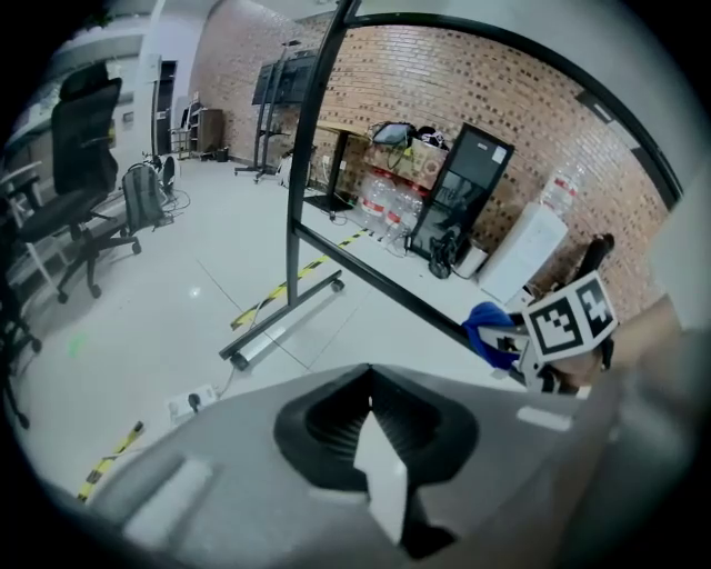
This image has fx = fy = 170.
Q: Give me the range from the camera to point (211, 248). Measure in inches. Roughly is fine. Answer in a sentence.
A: The z-distance from the camera to point (211, 248) is 26 inches.
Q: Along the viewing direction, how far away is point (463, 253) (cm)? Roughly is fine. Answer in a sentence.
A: Looking through the camera, point (463, 253) is about 120 centimeters away.
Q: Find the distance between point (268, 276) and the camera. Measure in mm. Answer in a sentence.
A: Point (268, 276) is at a depth of 671 millimeters.
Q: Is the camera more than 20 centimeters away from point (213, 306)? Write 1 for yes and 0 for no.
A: 1
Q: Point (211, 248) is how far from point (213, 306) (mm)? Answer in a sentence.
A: The estimated distance from point (211, 248) to point (213, 306) is 389 millimeters.
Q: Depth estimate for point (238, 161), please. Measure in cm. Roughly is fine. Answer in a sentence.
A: In this image, the depth of point (238, 161) is roughly 202 centimeters.
